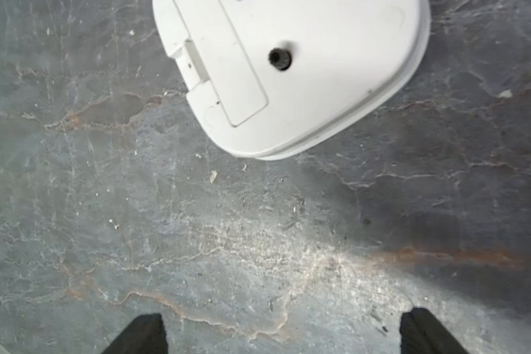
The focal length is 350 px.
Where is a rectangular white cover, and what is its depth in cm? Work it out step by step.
Pixel: (218, 45)
Edges: (195, 54), (237, 35)
Size in the image = √((237 − 195)² + (54 − 35)²) = 46 px
Actual size ≈ 1.8 cm
Distance = focal length × actual size ÷ size in the image = 350 × 1.8 ÷ 46 = 13.7 cm
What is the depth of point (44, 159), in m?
0.230
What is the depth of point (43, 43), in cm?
22.7
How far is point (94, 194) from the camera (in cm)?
21.4
